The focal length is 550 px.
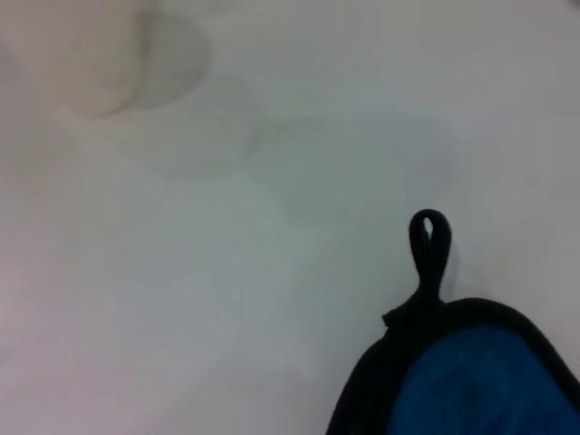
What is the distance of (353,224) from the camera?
23.9 centimetres

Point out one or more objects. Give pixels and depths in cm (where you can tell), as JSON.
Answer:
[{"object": "blue rag", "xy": [479, 385]}, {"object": "blurred cup", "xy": [77, 58]}, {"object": "white table", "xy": [181, 299], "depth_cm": 22.3}]

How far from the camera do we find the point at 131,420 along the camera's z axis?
0.201m

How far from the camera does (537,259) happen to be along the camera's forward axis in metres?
0.230

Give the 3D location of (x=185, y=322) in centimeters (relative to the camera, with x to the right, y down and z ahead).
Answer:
(-4.4, 4.1, 21.9)

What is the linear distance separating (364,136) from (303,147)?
30mm

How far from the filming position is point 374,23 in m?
0.299

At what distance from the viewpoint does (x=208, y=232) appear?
238 mm

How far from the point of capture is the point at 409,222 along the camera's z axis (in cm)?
23.9

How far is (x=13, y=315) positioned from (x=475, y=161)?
0.209 m

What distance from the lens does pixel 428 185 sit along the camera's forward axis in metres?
0.248

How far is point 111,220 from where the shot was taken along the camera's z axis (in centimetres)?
24.2

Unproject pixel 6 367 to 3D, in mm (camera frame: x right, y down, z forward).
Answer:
(-111, 57, 212)

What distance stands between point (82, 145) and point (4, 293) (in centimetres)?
7.6

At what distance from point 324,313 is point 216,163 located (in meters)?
0.088
